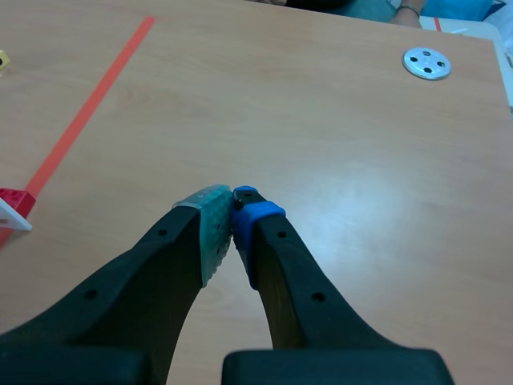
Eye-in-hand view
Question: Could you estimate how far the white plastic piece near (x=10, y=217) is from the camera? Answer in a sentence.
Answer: The white plastic piece near (x=10, y=217) lies at roughly 318 mm from the camera.

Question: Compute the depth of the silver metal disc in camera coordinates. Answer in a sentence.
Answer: Measured from the camera, the silver metal disc is 514 mm away.

